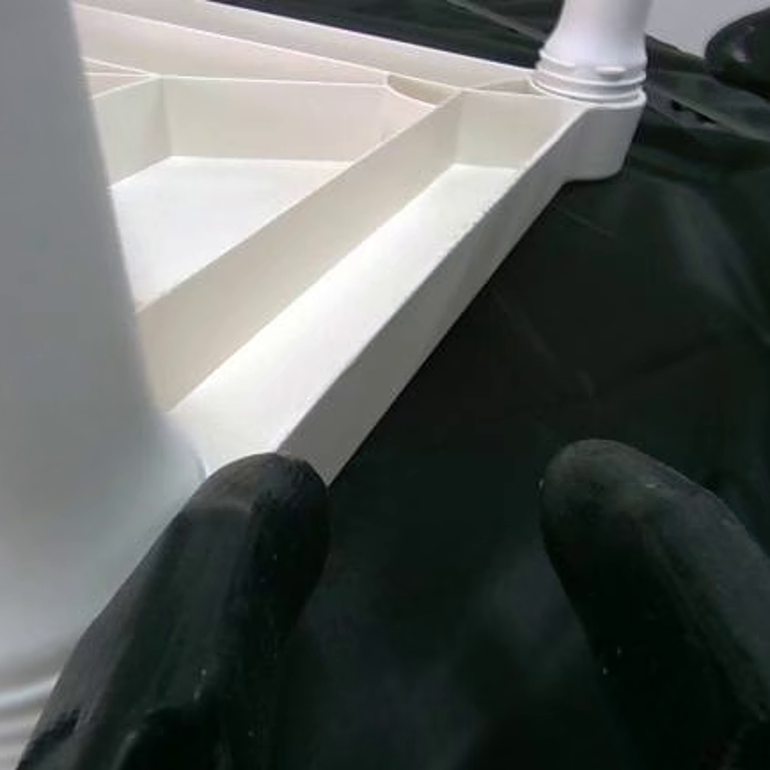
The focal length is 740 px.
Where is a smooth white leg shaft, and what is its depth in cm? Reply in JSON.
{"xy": [593, 61], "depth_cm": 28.9}
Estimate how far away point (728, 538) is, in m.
0.07
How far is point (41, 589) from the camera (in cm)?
8.0
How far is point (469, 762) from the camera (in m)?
0.11
